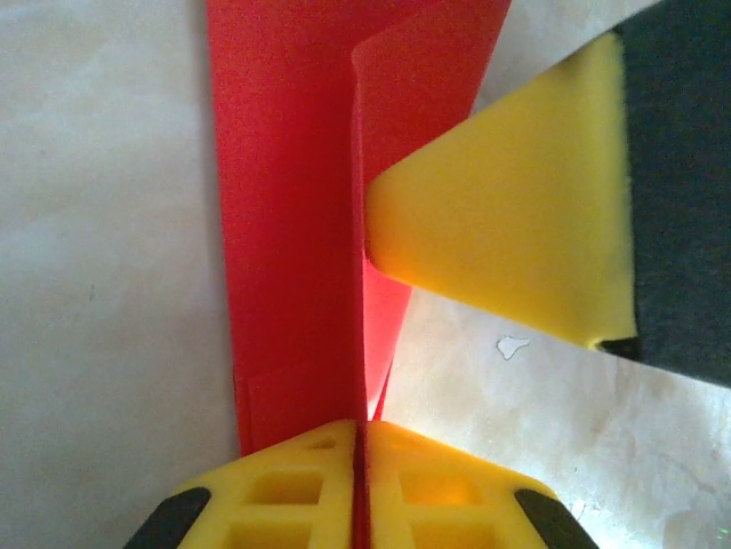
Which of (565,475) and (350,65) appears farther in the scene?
(565,475)

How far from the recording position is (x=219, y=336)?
0.081 metres

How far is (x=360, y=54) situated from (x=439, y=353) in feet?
0.240

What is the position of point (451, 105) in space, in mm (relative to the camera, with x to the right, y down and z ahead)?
(24, -45, 116)

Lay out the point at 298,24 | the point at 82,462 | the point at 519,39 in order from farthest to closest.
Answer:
the point at 519,39 > the point at 298,24 > the point at 82,462

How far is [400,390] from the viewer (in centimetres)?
10.7

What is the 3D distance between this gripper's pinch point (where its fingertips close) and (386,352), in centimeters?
2.0

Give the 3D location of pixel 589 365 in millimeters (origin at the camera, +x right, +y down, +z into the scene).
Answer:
(85, 32, 163)

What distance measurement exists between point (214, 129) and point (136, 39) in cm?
1.8

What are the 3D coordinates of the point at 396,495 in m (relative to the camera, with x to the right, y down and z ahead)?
(0.005, 0.030, 0.062)

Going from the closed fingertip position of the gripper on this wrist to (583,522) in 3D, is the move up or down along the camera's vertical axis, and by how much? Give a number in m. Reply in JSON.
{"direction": "down", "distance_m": 0.053}

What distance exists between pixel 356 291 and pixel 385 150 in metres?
0.033

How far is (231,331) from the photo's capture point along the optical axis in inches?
3.19

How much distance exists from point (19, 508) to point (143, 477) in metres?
0.016

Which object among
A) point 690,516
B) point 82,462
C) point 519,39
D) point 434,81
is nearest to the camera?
point 82,462

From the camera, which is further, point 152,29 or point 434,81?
point 434,81

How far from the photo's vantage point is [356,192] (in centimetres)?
9.1

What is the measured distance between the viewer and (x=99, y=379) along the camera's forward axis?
6.9cm

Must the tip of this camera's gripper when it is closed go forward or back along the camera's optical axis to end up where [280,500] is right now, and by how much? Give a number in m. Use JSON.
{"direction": "back", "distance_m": 0.021}

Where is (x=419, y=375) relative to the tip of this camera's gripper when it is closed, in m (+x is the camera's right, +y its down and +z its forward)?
(0.014, -0.010, 0.017)

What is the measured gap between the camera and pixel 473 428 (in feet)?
0.403

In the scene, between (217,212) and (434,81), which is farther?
(434,81)

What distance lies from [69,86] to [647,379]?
0.737 ft

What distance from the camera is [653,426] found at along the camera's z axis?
198 millimetres

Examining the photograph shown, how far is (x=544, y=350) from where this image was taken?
145mm

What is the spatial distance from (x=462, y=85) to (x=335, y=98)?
4.4 centimetres

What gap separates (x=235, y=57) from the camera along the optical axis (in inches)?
3.17
